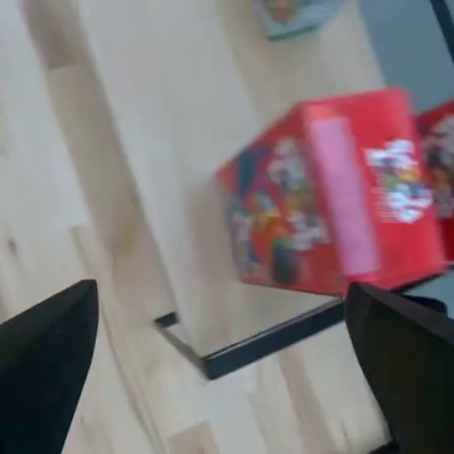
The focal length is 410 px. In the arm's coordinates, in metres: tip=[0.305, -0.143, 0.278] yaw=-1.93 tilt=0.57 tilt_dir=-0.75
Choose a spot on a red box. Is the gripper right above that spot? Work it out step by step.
Red box: at (331, 212)
Spot straight below the gripper: (126, 296)
Offset right in the picture: about 0.046 m
Offset up in the picture: about 0.030 m
Picture right, in the arm's axes = (cos(yaw), sin(yaw)) = (cos(-1.93), sin(-1.93)) = (-0.352, -0.936)
Picture up, in the arm's axes = (-sin(yaw), cos(yaw)) = (0.936, -0.352)
Move = offset right * picture right + offset up * picture up = 0.046 * (-0.352, -0.936) + 0.030 * (0.936, -0.352) = (0.012, -0.054) m
Goal = tip + move = (0.305, -0.143) + (0.012, -0.054) = (0.317, -0.197) m
Length of the move = sqrt(0.012^2 + (-0.054)^2) = 0.055 m
Lined up (within 0.02 m)? 0.055 >= 0.02, so no
